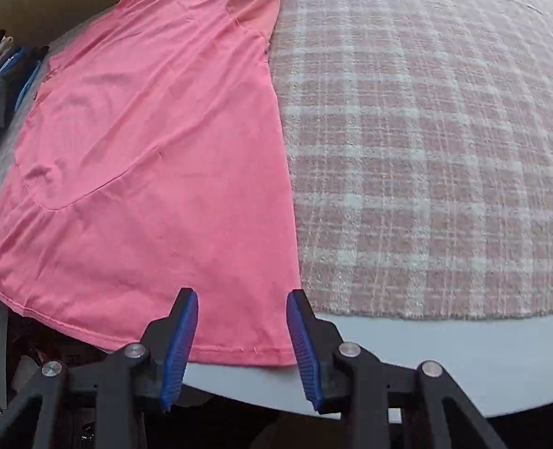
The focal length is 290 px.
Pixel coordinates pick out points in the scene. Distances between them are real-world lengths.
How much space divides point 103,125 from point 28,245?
164mm

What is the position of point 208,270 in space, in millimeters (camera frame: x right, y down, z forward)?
(-45, 30, 184)

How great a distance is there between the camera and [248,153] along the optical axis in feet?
0.666

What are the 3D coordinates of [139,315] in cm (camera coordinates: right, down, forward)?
(-9.8, 6.7, 18.3)

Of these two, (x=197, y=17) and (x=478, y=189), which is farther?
(x=197, y=17)

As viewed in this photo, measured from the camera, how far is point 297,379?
0.148 meters

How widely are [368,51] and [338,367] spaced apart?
0.805 feet

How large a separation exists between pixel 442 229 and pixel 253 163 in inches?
5.32

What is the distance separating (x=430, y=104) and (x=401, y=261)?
0.123 metres

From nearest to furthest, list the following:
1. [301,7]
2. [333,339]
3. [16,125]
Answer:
1. [333,339]
2. [301,7]
3. [16,125]

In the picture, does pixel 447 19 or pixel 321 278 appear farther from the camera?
pixel 447 19

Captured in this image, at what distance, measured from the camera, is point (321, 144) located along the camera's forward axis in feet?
0.628

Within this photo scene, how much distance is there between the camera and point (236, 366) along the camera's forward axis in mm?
158

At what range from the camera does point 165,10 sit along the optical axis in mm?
326

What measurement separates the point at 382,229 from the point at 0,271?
0.428 meters

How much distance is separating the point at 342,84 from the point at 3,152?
0.573 metres

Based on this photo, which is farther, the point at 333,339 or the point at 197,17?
the point at 197,17

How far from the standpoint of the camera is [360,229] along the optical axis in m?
0.168

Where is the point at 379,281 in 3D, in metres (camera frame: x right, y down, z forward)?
(0.060, 0.033, 0.157)

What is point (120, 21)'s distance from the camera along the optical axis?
0.362 m

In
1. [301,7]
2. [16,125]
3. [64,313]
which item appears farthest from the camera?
[16,125]

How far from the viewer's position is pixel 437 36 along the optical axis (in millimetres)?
202

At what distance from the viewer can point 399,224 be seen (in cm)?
16.3
